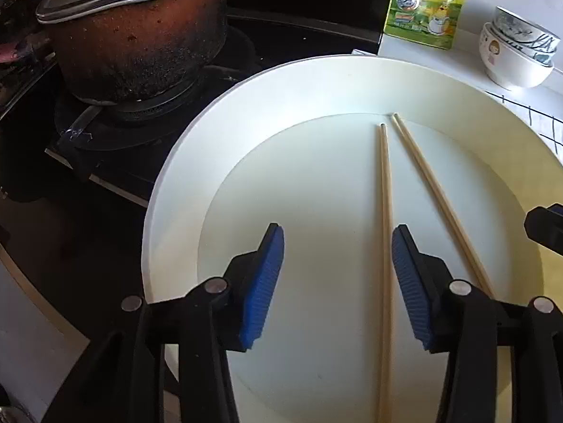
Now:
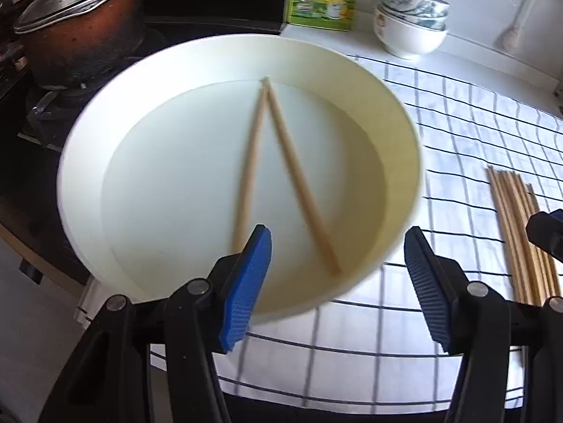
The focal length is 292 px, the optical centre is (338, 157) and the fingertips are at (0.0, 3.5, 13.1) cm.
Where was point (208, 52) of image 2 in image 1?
[332, 75]
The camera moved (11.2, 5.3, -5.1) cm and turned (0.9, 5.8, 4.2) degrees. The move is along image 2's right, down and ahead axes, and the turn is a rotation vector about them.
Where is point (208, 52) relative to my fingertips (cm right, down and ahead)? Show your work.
Match in image 1: (332, 75)
Lens distortion: too large to triangulate
Depth ≈ 28.7 cm
Right of the camera ≈ -14.4 cm
Down from the camera ≈ -11.6 cm
Offset = (right, down, depth) - fingertips = (-14.4, -11.6, 28.7) - (0.0, 3.5, 13.1) = (-14.4, -15.1, 15.6) cm
Between the fingers? no
